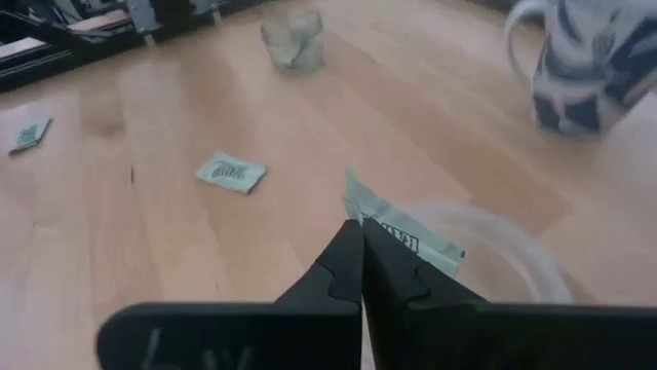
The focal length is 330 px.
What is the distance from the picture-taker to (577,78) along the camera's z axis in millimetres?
237

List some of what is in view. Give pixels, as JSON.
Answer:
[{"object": "light green Stevia packet", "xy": [403, 231]}]

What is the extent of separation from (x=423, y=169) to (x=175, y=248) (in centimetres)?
20.9

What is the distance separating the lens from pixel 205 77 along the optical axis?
422mm

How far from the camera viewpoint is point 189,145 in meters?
0.34

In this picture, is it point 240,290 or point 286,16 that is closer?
point 240,290

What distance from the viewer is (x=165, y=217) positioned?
0.918ft

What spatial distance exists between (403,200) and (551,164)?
123 millimetres

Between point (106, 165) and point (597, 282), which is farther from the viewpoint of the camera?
point (106, 165)

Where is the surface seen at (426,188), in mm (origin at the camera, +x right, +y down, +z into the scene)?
(78, 3, 265)

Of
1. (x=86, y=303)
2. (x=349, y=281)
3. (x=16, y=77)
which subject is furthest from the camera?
(x=16, y=77)

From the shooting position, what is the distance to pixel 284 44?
381 mm

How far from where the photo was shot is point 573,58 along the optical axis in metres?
0.23

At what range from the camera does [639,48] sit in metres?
0.21

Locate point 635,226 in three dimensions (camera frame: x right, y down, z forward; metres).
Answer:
(0.207, 0.028, 0.222)

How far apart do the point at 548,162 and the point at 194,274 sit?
0.29 metres

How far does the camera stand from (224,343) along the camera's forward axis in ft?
0.12

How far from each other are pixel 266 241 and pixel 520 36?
37.6 cm
